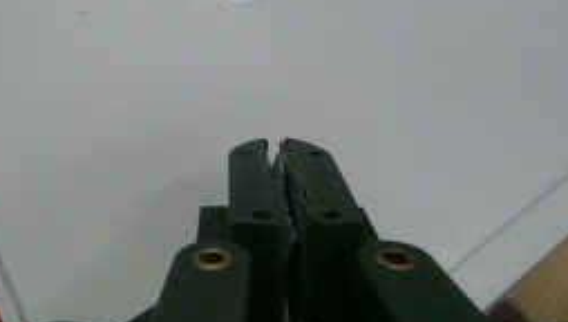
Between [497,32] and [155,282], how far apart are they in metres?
0.149

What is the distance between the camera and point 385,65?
15.9cm

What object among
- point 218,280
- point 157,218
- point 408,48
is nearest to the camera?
point 218,280

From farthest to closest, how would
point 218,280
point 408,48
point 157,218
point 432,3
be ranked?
1. point 432,3
2. point 408,48
3. point 157,218
4. point 218,280

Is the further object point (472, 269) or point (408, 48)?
point (408, 48)

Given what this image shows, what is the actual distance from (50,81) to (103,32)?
0.029 metres

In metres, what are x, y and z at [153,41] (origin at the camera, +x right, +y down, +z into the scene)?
(-0.043, -0.039, 0.154)

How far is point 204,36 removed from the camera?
159mm

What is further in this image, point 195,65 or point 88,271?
point 195,65

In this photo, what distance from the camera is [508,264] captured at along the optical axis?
0.351 ft

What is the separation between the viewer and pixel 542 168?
134 mm

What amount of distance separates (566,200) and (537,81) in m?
0.049

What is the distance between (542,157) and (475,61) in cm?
4.2

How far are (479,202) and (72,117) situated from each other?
0.353 feet

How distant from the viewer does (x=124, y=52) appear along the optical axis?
0.489 ft

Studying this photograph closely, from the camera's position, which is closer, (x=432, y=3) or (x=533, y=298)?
(x=432, y=3)

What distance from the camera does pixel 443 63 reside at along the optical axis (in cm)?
16.2

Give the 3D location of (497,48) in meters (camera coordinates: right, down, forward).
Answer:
(0.071, -0.038, 0.171)

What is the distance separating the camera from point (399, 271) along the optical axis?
0.224 feet

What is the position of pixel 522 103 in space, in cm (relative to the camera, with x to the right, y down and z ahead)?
(6.9, -1.7, 15.2)

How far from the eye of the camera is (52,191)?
0.109m

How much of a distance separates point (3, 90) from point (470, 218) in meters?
0.129

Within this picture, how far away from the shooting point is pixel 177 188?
99mm
